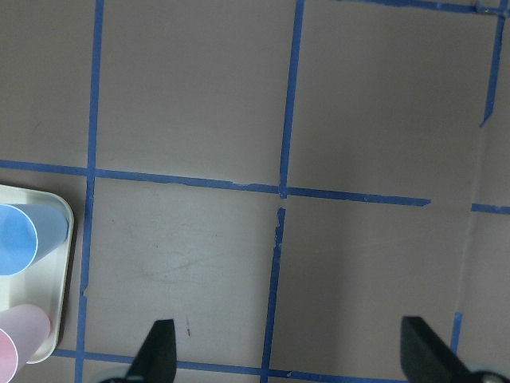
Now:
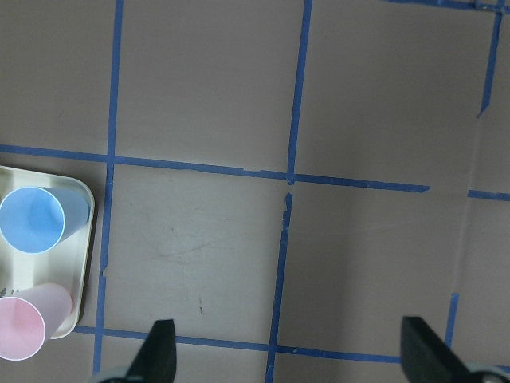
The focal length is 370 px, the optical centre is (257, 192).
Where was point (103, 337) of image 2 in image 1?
[85, 361]
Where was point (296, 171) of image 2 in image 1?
[288, 185]
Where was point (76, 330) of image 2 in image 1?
[55, 354]
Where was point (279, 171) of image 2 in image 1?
[270, 184]
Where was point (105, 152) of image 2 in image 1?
[85, 165]
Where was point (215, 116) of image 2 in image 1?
[202, 126]
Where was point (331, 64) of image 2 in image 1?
[325, 70]
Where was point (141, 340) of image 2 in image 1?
[124, 364]
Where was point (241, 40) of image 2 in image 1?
[229, 45]
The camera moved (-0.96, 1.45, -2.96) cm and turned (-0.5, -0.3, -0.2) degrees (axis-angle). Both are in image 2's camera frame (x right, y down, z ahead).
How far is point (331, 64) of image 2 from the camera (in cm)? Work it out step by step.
Same point in image 1: (325, 70)
Lens distortion: small
With the camera's turn undone = (325, 70) rotated by (0.5, 0.3, 0.2) degrees = (328, 67)
Parallax in x = 328 − 331 = -3 px, too small to triangulate
Depth ≈ 47.7 cm
